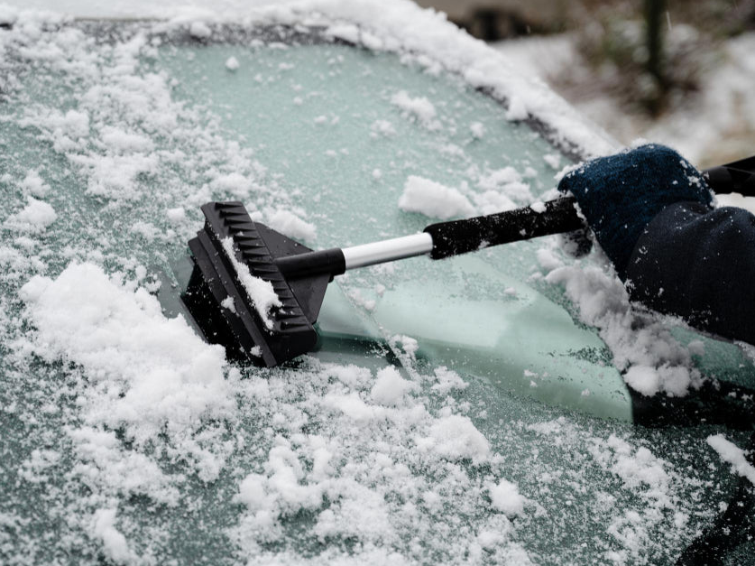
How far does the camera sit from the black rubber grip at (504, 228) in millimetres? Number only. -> 901
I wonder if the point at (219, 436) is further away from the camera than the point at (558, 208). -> no
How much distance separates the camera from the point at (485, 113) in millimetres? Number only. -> 1096
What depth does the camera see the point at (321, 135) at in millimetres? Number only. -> 1015
